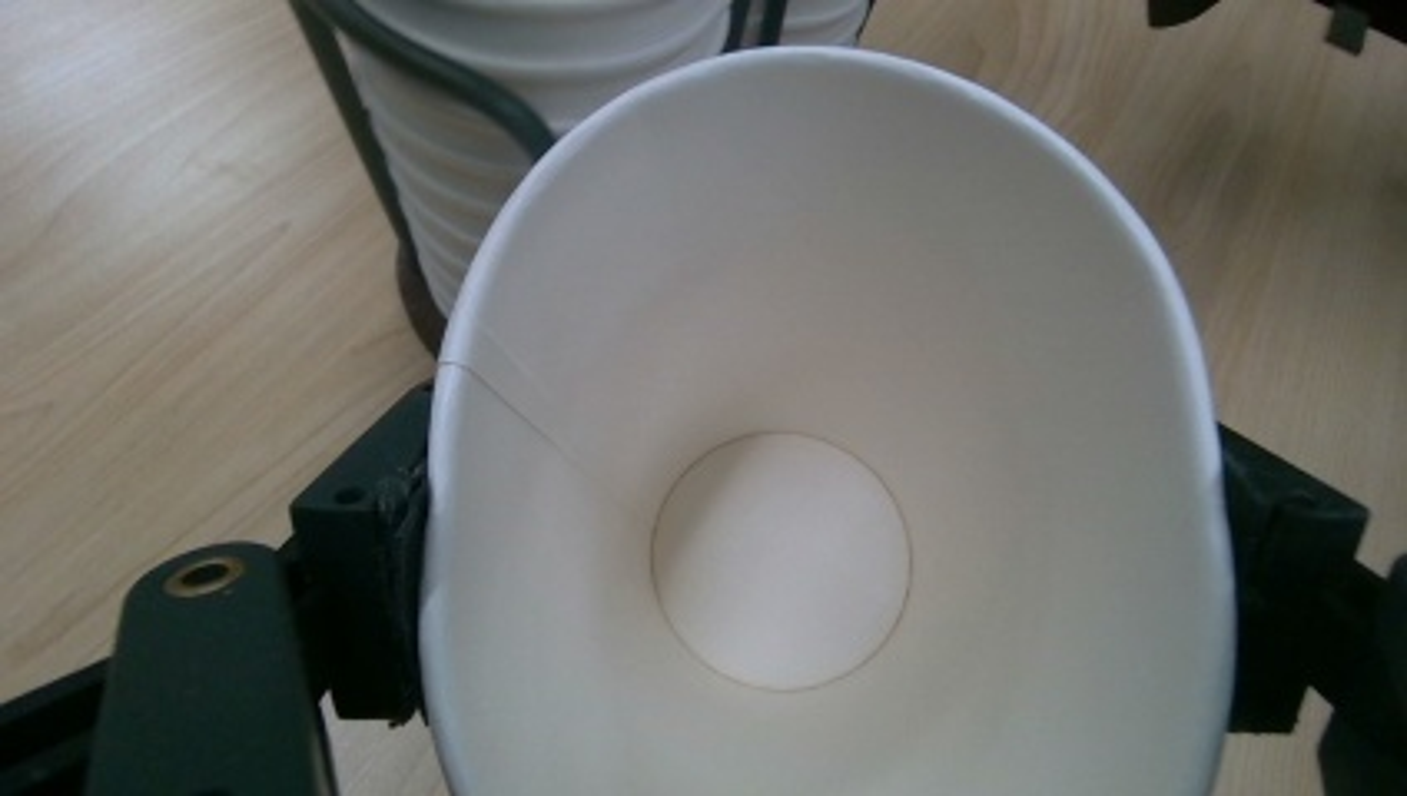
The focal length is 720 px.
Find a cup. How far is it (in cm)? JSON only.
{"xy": [827, 429], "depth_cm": 14.7}
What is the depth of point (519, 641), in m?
0.08
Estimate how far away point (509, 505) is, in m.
0.09
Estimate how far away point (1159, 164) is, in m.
0.35
